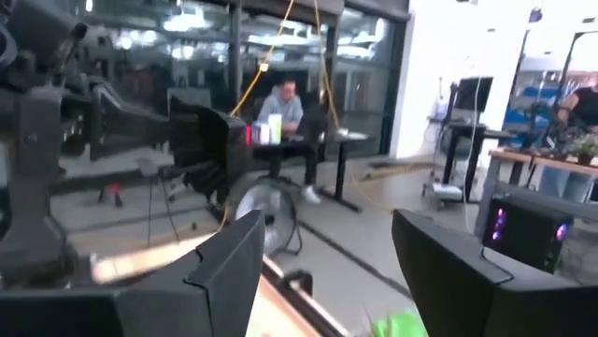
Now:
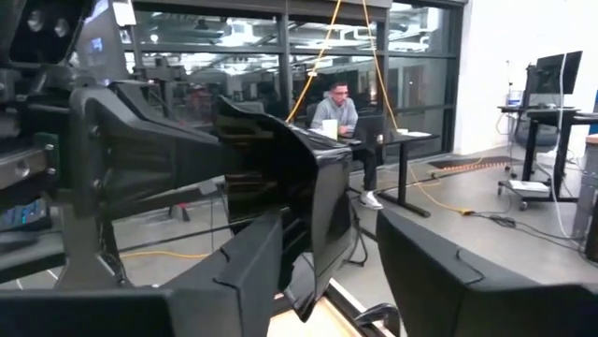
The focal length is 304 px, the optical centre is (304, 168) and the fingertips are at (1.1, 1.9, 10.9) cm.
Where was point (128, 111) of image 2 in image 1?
[115, 100]
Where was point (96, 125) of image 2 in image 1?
[104, 108]
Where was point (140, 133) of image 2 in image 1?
[124, 113]
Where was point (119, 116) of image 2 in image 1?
[114, 103]
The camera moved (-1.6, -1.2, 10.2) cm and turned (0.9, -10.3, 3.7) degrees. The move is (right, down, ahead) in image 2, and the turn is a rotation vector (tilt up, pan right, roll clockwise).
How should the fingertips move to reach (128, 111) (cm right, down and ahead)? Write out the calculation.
Same point in image 1: (115, 100)
Lens distortion: small
Corrected for the turn = (115, 100) rotated by (-0.9, 10.3, -3.7) degrees = (181, 120)
Shift in x = 181 - 128 = 53 px
Pixels from centre = 181 - 304 = -123 px
Depth = (focal length * move right - pixels from centre * move ahead) / shift = (304 * (-1.6) - (-123) * 10.2) / 53 = (-486.4 - (-1254.6)) / 53 = 768.2 / 53 = 14.5 cm
Right of the camera = (x - centre x) * depth / focal length = (128 - 304) * 14.5 / 304 = -8.4 cm
Down from the camera = (y - centre y) * depth / focal length = (111 - 168) * 14.5 / 304 = -2.7 cm
Offset = (right, down, depth) - fingertips = (-8.4, -2.7, 14.5) - (1.1, 1.9, 10.9) = (-9.5, -4.6, 3.6) cm
Between the fingers? no
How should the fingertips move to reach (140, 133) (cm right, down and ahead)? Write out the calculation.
Same point in image 1: (124, 113)
Lens distortion: small
Corrected for the turn = (124, 113) rotated by (-0.9, 10.3, -3.7) degrees = (189, 131)
Shift in x = 189 - 140 = 49 px
Pixels from centre = 189 - 304 = -115 px
Depth = (focal length * move right - pixels from centre * move ahead) / shift = (304 * (-1.6) - (-115) * 10.2) / 49 = (-486.4 - (-1173)) / 49 = 686.6 / 49 = 14.0 cm
Right of the camera = (x - centre x) * depth / focal length = (140 - 304) * 14.0 / 304 = -7.6 cm
Down from the camera = (y - centre y) * depth / focal length = (133 - 168) * 14.0 / 304 = -1.6 cm
Offset = (right, down, depth) - fingertips = (-7.6, -1.6, 14.0) - (1.1, 1.9, 10.9) = (-8.7, -3.5, 3.1) cm
Between the fingers? no
